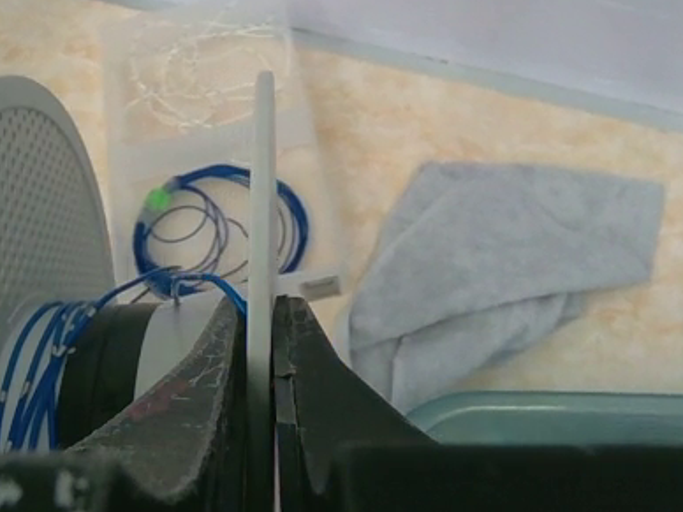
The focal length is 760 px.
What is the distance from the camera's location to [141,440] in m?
0.077

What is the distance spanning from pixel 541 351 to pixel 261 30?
15.03 inches

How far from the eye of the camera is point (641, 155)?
2.097 feet

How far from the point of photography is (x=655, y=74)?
65.1 cm

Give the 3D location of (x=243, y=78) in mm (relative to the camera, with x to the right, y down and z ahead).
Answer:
(-92, -165, 694)

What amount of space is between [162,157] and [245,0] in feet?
0.587

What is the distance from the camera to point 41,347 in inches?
6.88

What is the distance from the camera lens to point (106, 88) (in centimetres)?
69.3

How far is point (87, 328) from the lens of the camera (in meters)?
0.180

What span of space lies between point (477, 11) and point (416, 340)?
294mm

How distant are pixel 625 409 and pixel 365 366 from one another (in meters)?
0.180

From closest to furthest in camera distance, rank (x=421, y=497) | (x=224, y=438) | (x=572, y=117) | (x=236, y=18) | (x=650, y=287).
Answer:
(x=421, y=497), (x=224, y=438), (x=650, y=287), (x=572, y=117), (x=236, y=18)

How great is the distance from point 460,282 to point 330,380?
46.1 centimetres

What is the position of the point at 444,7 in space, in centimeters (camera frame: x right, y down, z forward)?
(9.0, -21.9, 66.3)

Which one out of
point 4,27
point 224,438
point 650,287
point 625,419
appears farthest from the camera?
point 4,27

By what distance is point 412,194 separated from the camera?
23.56 inches

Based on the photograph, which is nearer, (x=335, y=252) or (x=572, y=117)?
(x=335, y=252)

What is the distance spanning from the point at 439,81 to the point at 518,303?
23.9 cm

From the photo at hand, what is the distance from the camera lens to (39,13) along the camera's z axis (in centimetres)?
76.1

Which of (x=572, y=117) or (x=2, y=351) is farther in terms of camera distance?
(x=572, y=117)

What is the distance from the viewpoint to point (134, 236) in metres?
0.621

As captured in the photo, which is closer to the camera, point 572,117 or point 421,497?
point 421,497

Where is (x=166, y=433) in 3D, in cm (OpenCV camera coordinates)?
(-1.8, 1.8, 8.0)
